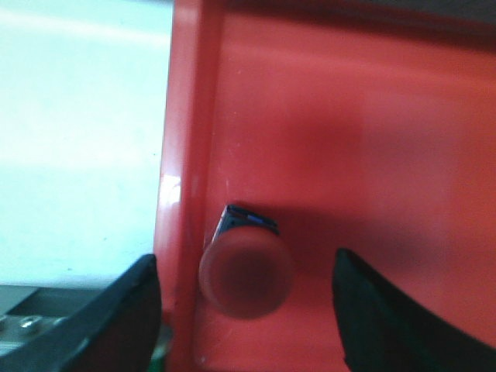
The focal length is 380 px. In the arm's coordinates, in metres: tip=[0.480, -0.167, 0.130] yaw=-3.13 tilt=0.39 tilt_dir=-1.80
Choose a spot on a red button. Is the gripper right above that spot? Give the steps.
Red button: pixel (246, 277)
Spot straight below the gripper: (248, 263)
Error right in the picture ≈ -0.001 m
Error up in the picture ≈ -0.006 m
Picture right, in the arm's axes = (cos(yaw), sin(yaw)) = (cos(-3.13), sin(-3.13)) = (-1.000, -0.012)
Picture up, in the arm's axes = (-sin(yaw), cos(yaw)) = (0.012, -1.000)
Move = error right × picture right + error up × picture up = -0.001 × (-1.000, -0.012) + (-0.006) × (0.012, -1.000) = (0.001, 0.006) m
Goal = tip + move = (0.480, -0.167) + (0.001, 0.006) = (0.481, -0.161) m
Length of the move = √(0.001² + 0.006²) = 0.006 m
Lined up (within 0.02 m)? 0.006 < 0.02, so yes
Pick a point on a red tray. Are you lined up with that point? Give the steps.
Red tray: pixel (372, 139)
Spot straight below the gripper: (248, 263)
Error right in the picture ≈ 0.081 m
Error up in the picture ≈ 0.054 m
Picture right, in the arm's axes = (cos(yaw), sin(yaw)) = (cos(-3.13), sin(-3.13)) = (-1.000, -0.012)
Picture up, in the arm's axes = (-sin(yaw), cos(yaw)) = (0.012, -1.000)
Move = error right × picture right + error up × picture up = 0.081 × (-1.000, -0.012) + 0.054 × (0.012, -1.000) = (-0.080, -0.055) m
Goal = tip + move = (0.480, -0.167) + (-0.080, -0.055) = (0.400, -0.222) m
Length of the move = √((-0.080)² + (-0.055)²) = 0.097 m
Lined up (within 0.02 m)? 0.097 ≥ 0.02, so no
